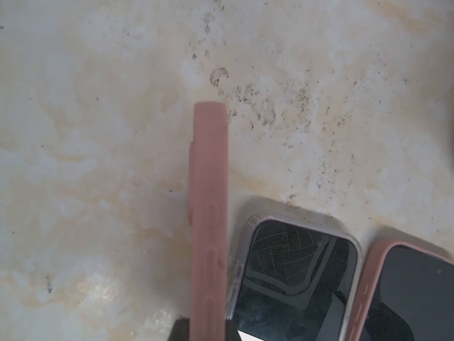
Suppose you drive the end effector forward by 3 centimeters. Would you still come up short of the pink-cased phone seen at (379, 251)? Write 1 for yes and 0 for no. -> 1
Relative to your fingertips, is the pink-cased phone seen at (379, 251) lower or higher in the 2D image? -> higher
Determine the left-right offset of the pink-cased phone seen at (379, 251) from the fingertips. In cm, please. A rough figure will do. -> 12 to the right
